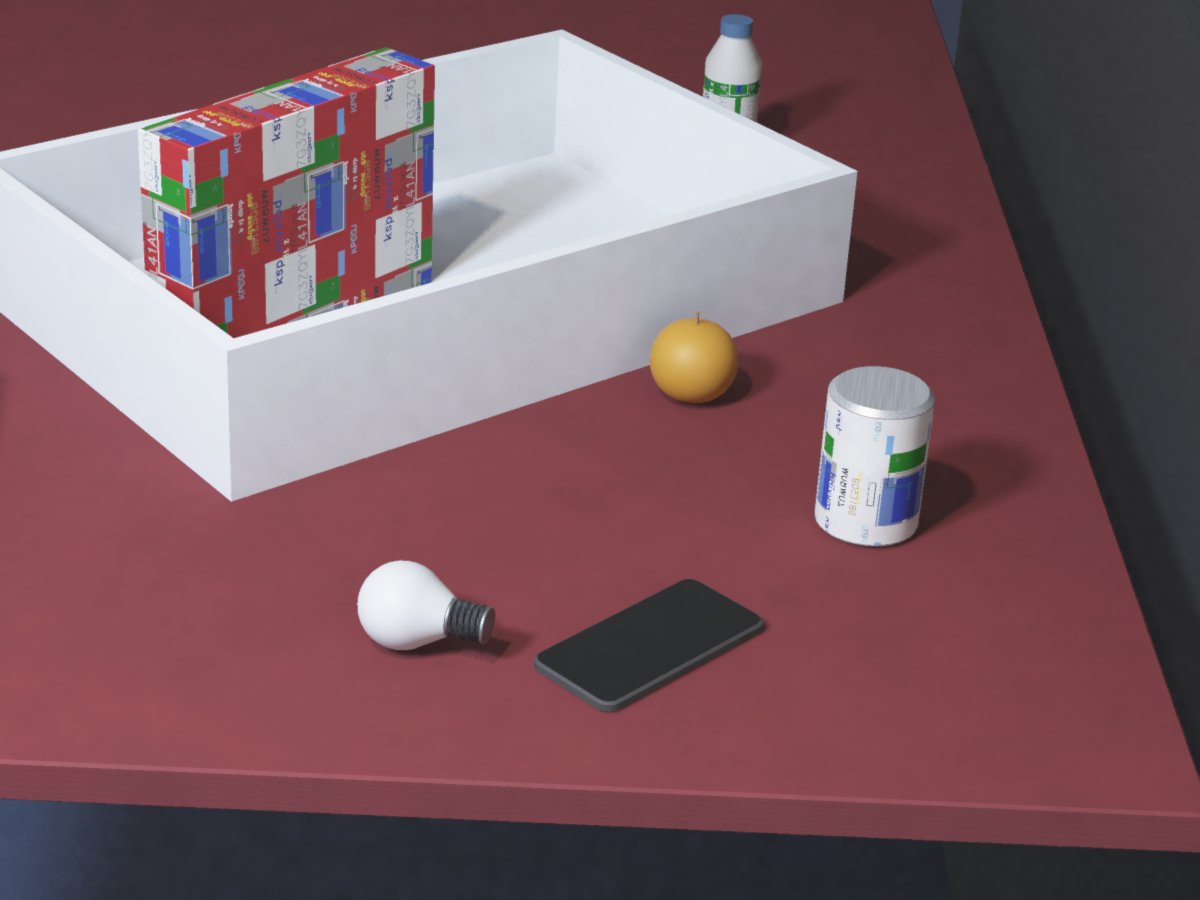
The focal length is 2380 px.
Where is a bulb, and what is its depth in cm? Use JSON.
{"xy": [418, 609], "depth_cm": 150.8}
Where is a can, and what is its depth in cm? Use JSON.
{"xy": [874, 456], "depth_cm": 164.0}
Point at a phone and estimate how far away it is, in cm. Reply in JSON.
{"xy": [647, 644], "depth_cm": 154.5}
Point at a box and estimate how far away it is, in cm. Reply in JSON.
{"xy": [294, 194], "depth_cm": 184.5}
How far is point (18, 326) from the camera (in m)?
1.91
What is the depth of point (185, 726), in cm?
145.7
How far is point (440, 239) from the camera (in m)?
2.09
